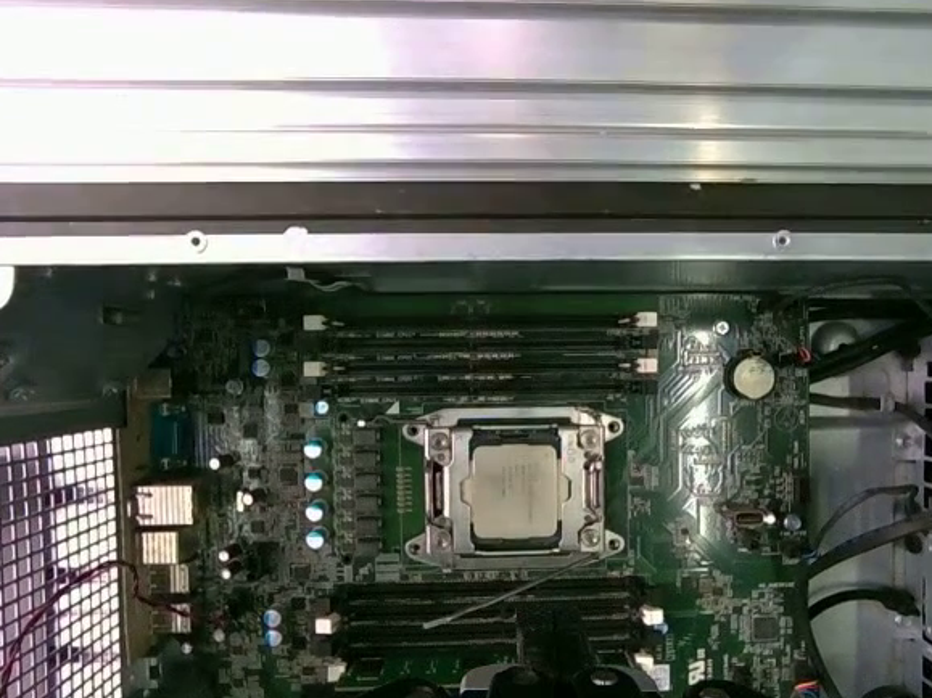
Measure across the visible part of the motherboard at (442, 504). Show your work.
Actual size ≈ 28.8 cm
Endpoints: (195, 525), (807, 474)
Apparent size = √((807 − 195)² + (525 − 474)²) = 614 px
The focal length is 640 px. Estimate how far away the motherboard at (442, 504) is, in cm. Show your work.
Distance from the camera = focal length × actual size / apparent size = 640 × 28.8 / 614 = 30.0 cm
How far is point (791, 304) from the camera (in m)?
0.305
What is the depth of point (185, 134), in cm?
31.0
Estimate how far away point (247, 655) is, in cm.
29.7
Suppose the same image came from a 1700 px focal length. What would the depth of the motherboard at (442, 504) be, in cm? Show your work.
Distance from the camera = focal length × actual size / apparent size = 1700 × 28.8 / 614 = 79.7 cm
